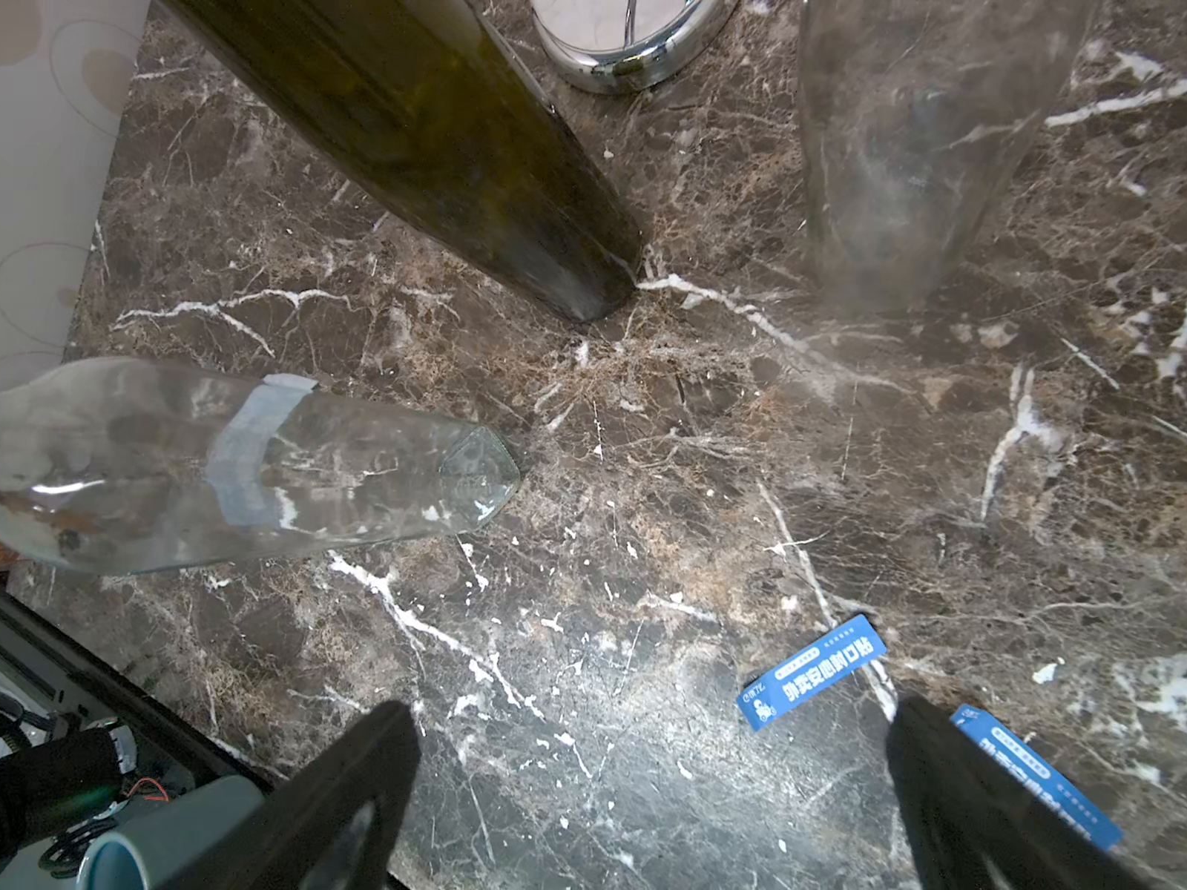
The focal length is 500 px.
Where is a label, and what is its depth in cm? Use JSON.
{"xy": [849, 647], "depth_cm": 25.0}
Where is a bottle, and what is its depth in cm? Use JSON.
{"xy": [107, 431], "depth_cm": 14.6}
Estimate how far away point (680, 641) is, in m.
0.279
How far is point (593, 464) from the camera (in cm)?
30.5
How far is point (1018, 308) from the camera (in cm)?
23.9
